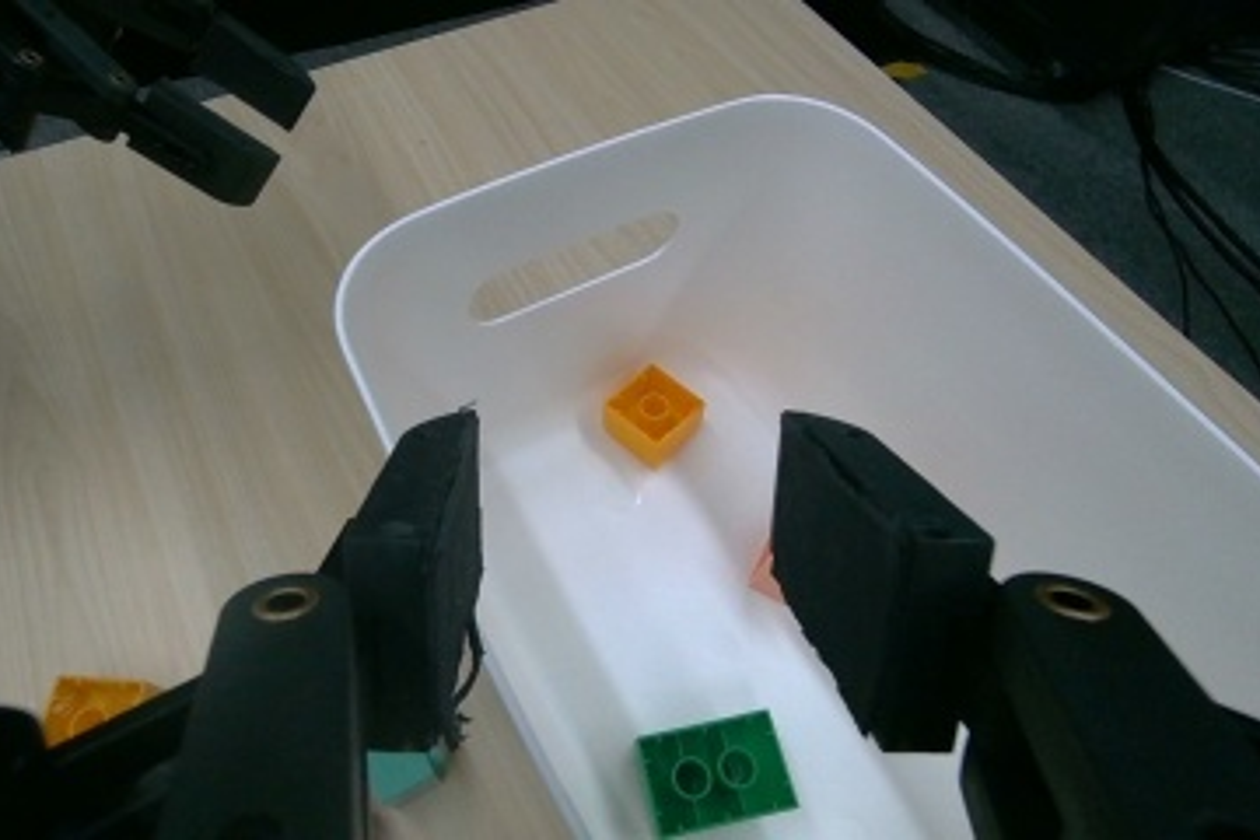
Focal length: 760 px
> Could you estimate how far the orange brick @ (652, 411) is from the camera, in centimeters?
about 33.4 cm
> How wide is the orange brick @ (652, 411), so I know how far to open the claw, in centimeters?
about 3.6 cm
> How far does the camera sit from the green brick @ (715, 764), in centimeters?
about 25.6 cm
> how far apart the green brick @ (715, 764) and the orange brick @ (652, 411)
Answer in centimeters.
about 14.4 cm
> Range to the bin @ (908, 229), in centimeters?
about 24.1 cm
